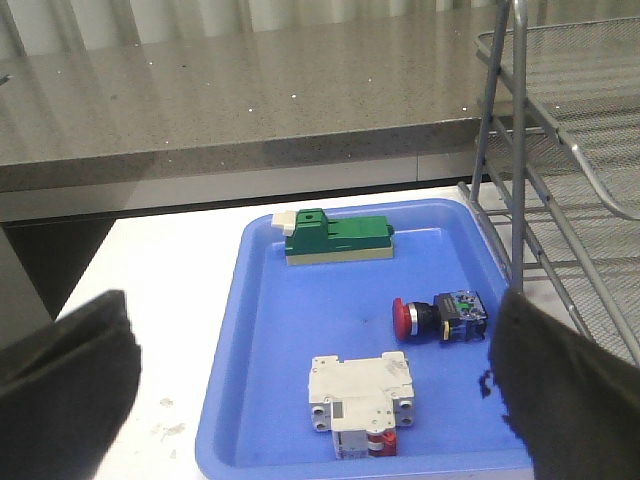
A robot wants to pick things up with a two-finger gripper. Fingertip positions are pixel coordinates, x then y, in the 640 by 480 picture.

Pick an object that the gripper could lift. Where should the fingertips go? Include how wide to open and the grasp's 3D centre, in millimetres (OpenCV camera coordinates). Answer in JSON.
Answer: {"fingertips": [[428, 296], [446, 362]], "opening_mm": 79, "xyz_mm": [102, 96, 434]}

